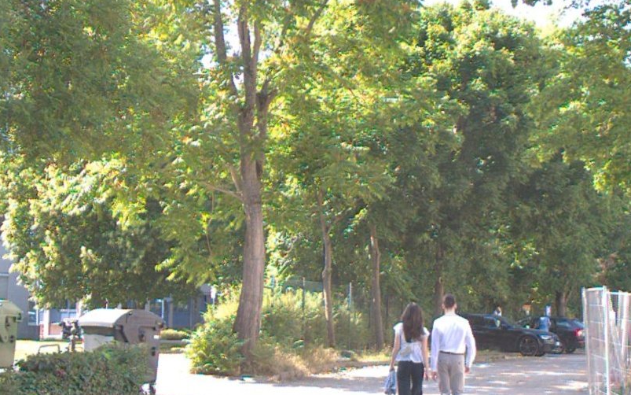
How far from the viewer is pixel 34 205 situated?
41.6m

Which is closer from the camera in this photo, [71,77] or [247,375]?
[71,77]

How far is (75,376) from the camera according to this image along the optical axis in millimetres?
13753

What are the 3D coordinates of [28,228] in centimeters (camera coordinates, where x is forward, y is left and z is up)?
(4436, 1014, -103)

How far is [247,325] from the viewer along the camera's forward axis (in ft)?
88.8

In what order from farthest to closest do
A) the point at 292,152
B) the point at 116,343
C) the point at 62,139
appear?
the point at 292,152, the point at 116,343, the point at 62,139

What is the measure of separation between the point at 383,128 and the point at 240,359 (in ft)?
18.2

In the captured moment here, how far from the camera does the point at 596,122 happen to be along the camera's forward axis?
27001mm

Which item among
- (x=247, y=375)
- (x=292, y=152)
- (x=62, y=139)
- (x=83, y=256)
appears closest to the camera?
(x=62, y=139)

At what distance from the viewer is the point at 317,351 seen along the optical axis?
3106 centimetres

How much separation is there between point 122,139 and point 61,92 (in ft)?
17.4

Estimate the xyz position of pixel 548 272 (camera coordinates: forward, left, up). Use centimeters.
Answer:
(5891, -1064, -330)

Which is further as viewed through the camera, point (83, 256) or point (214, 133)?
point (83, 256)

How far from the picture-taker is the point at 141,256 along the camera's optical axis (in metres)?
41.0

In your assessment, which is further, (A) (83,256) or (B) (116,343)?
(A) (83,256)

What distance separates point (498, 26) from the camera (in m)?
39.3

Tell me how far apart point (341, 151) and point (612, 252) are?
148 ft

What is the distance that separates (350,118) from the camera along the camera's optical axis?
31.4m

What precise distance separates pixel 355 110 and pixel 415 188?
5.27m

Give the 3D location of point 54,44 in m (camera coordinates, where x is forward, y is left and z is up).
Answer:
(12.33, 2.54, 1.42)

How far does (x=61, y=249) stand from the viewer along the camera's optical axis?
4123cm

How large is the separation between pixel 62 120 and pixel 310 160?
20015 millimetres

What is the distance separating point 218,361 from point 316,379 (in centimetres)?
210
